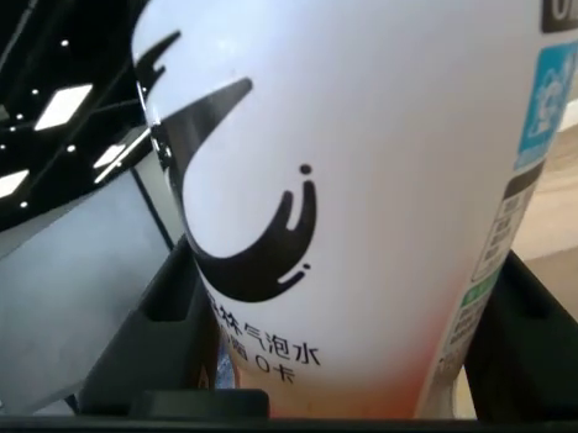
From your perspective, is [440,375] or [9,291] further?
[9,291]

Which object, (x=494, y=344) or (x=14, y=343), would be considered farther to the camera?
(x=14, y=343)

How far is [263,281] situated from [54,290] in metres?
0.779

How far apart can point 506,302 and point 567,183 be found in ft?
1.321

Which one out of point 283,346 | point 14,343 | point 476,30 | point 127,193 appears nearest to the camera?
point 476,30

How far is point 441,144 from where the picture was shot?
0.051m

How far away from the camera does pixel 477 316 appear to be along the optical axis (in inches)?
2.96

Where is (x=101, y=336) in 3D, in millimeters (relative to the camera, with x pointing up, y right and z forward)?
(-209, -325, 721)

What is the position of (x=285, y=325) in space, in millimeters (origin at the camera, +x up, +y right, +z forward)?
(-18, 0, 69)

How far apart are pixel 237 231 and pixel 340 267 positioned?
16 mm

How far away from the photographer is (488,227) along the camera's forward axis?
60 millimetres

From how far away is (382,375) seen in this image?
0.072 meters

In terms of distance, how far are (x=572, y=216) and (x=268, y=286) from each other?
0.462m

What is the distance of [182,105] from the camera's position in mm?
57

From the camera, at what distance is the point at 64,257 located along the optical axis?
2.293 ft

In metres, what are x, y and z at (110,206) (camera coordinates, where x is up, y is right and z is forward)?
(0.016, -0.280, 0.651)

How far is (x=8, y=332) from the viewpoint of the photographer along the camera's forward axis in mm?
774

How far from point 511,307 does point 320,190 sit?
55 mm

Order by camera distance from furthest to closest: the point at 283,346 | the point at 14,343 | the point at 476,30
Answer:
the point at 14,343 > the point at 283,346 > the point at 476,30

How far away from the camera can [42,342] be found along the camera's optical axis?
0.757 m

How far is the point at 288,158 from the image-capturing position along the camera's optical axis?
5.4 cm

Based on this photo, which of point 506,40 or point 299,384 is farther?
point 299,384

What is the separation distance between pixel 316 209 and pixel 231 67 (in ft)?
0.070
